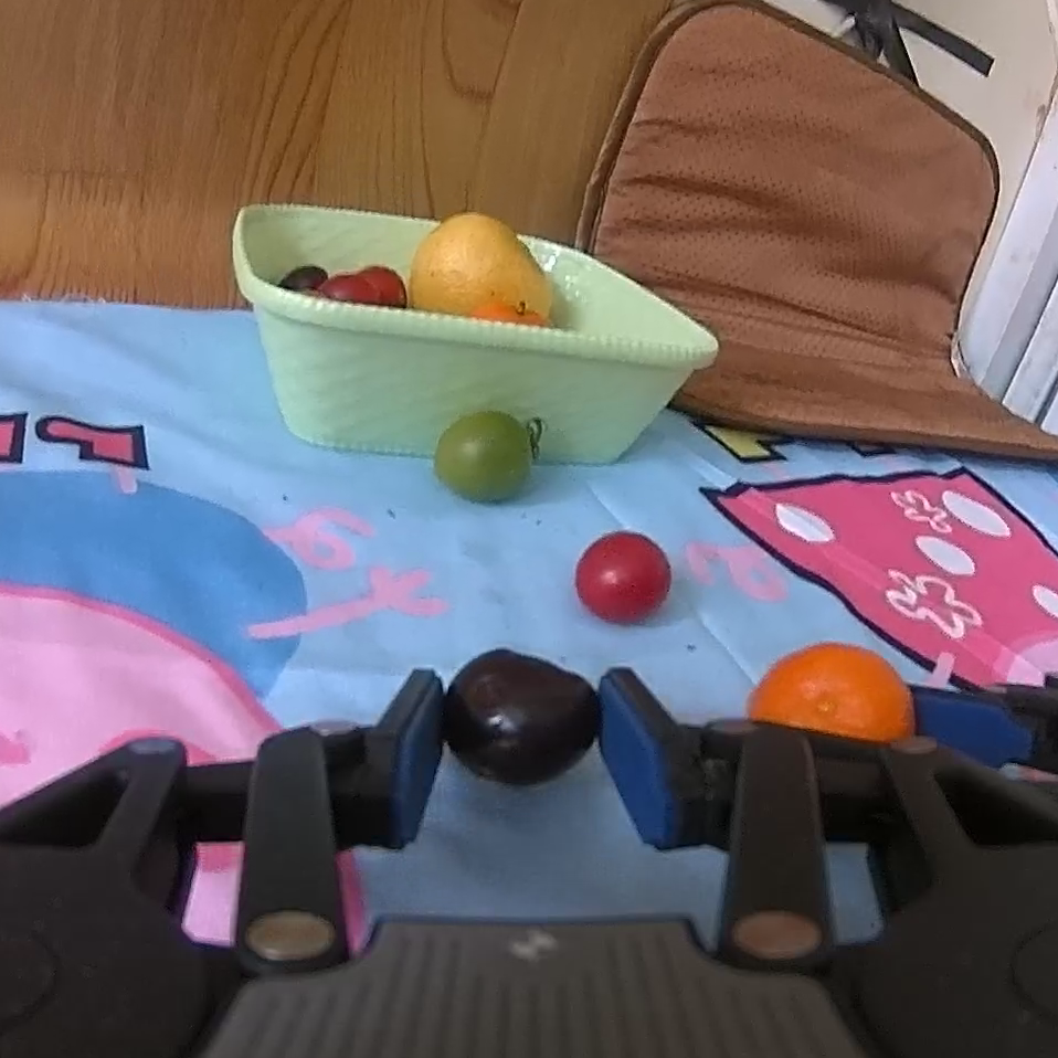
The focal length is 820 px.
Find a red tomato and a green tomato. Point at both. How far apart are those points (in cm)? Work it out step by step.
Red tomato: at (620, 574), depth: about 21.5 cm
Green tomato: at (485, 454), depth: about 25.0 cm
Difference in the image plane: about 5.0 cm
Depth difference = 25.0 - 21.5 = 3.5 cm
Total distance = sqrt(difference in the image plane^2 + depth difference^2) = sqrt(5.0^2 + 3.5^2) = 6.1 cm
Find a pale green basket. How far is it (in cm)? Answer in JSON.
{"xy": [368, 380], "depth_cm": 24.6}
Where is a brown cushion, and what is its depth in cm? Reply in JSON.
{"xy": [779, 184], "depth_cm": 47.5}
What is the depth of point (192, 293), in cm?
37.0
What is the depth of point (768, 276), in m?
0.512
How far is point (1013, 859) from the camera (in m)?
0.062
